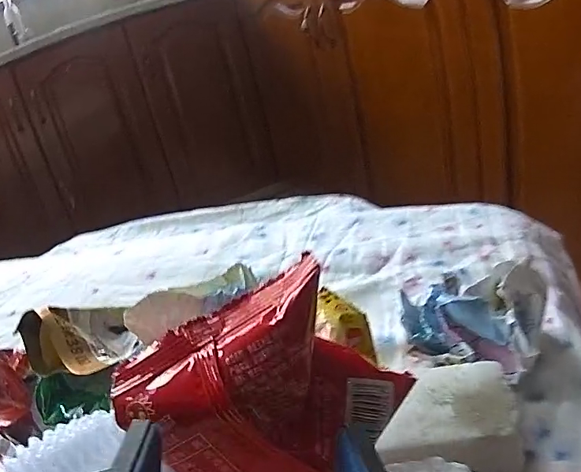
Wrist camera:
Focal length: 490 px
how about pixel <344, 380>, is it farther than 0.056 meters from the camera
Yes

How much distance separates the camera from pixel <68, 220>?
~1.413 meters

How far does the camera sit from pixel <504, 115>?
~0.749 meters

Distance from camera: which is greater, pixel <455, 350> or pixel <124, 62>?
Pixel <124, 62>

Which has the lower depth value, pixel <329, 451> or pixel <467, 3>?
Pixel <329, 451>

what's the real distance pixel <455, 350> to pixel <467, 3>
~0.709 meters

